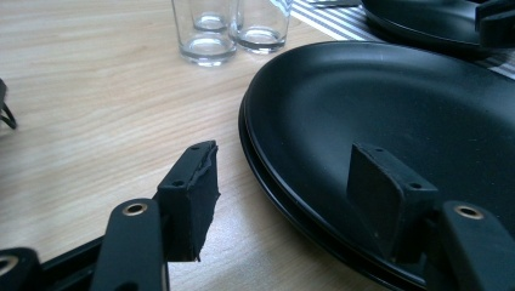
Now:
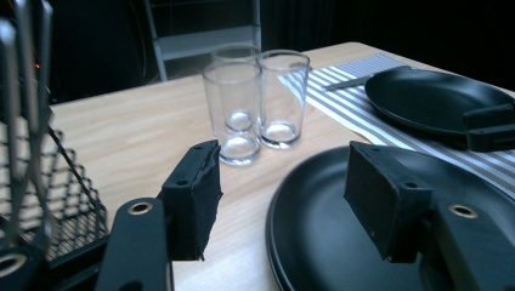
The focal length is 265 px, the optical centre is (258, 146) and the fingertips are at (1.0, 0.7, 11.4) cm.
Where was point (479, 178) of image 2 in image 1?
[502, 77]
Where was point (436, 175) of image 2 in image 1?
[449, 75]
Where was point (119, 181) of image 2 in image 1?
[42, 73]
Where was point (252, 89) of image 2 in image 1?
out of view
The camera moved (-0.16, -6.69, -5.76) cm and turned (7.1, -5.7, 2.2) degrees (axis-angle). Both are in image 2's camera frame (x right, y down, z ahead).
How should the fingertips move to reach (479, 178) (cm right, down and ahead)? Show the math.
Same point in image 1: (502, 77)
Lens distortion: small
Without the rotation = (502, 77) rotated by (-7.1, 5.7, -2.2) degrees = (545, 95)
Disparity in y = 95 − 178 = -83 px
Pixels from centre = 95 − 146 = -51 px
Depth = (focal length × move down − pixels from centre × move ahead) ÷ disparity = (265 × (-6.69) − (-51) × (-5.76)) ÷ (-83) = (-1772.85 − 293.76) ÷ (-83) = -2066.61 ÷ (-83) = 24.9 cm
Right of the camera ≈ 21.0 cm
Down from the camera ≈ 3.1 cm
Offset = (right, down, depth) − fingertips = (21.0, 3.1, 24.9) − (1.0, 0.7, 11.4) = (20.0, 2.4, 13.5) cm
Would the fingertips close on that exact spot? no
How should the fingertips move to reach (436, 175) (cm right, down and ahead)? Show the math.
Same point in image 1: (449, 75)
Lens distortion: small
Without the rotation = (449, 75) rotated by (-7.1, 5.7, -2.2) degrees = (483, 97)
Disparity in y = 97 − 175 = -78 px
Pixels from centre = 97 − 146 = -49 px
Depth = (focal length × move down − pixels from centre × move ahead) ÷ disparity = (265 × (-6.69) − (-49) × (-5.76)) ÷ (-78) = (-1772.85 − 282.24) ÷ (-78) = -2055.09 ÷ (-78) = 26.3 cm
Right of the camera ≈ 17.9 cm
Down from the camera ≈ 2.9 cm
Offset = (right, down, depth) − fingertips = (17.9, 2.9, 26.3) − (1.0, 0.7, 11.4) = (16.9, 2.2, 14.9) cm
Would the fingertips close on that exact spot? no
